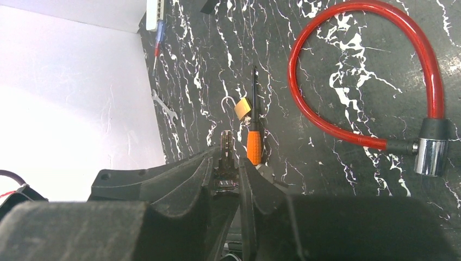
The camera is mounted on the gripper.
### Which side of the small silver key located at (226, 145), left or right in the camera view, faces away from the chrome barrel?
left

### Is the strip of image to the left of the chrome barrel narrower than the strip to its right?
no

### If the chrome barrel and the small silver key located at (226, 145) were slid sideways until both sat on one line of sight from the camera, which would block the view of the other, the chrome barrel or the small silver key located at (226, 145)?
the small silver key

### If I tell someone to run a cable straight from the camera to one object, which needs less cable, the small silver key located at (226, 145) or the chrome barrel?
the small silver key

